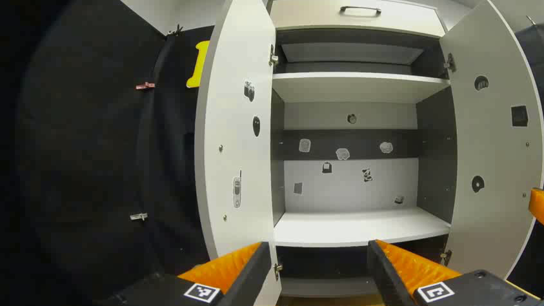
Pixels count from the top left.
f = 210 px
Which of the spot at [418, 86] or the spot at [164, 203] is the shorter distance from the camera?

the spot at [418, 86]

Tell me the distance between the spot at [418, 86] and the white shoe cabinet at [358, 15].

roughly 11.2 inches

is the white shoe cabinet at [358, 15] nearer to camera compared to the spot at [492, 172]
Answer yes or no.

no

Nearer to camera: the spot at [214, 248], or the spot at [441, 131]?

the spot at [214, 248]

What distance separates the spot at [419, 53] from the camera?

roughly 18.8 inches

